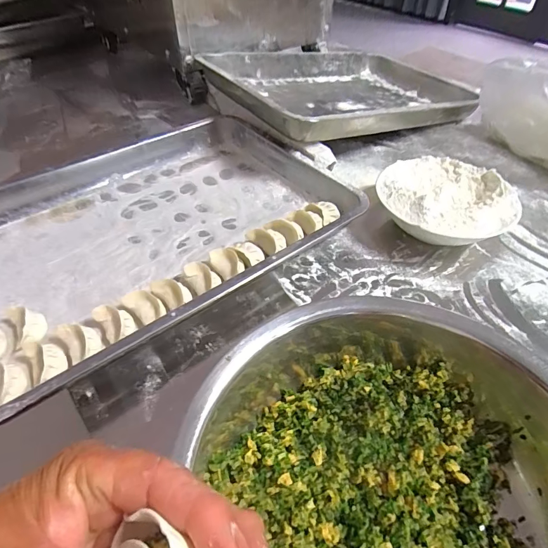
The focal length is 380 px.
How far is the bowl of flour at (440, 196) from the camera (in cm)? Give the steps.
Opposite edges: (376, 183), (519, 220)
True size ≈ 19.0 cm
Size in pixels = √((519 - 376)² + (220 - 183)²) = 148 px
Depth = focal length × true size / size in pixels = 380 × 19.0 / 148 = 48.8 cm
